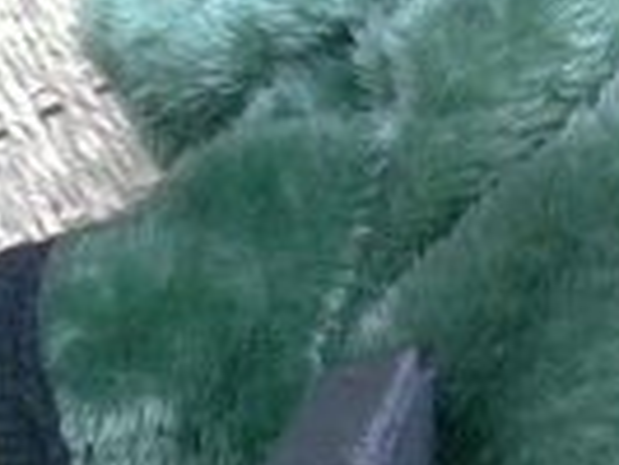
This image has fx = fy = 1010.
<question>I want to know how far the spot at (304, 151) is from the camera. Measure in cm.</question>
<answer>About 12.3 centimeters.</answer>
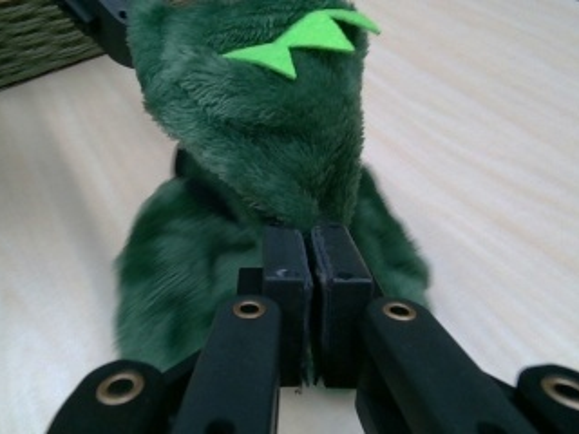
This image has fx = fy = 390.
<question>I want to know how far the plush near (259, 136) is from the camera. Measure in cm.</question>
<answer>About 9.4 centimeters.</answer>
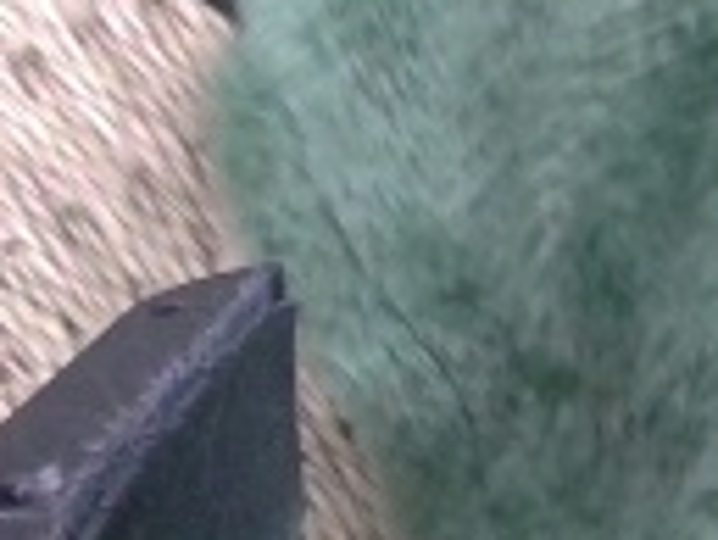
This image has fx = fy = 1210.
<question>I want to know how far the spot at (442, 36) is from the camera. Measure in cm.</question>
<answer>About 11.0 centimeters.</answer>
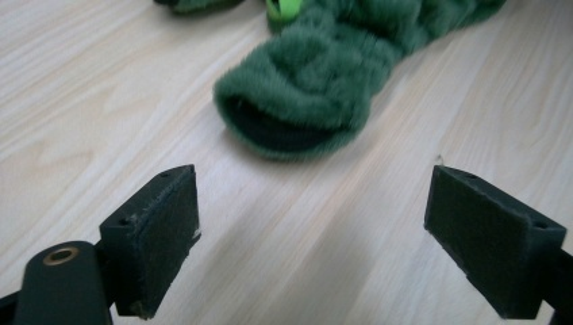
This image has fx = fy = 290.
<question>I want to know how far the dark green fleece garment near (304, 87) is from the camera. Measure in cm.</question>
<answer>About 12.8 centimeters.</answer>
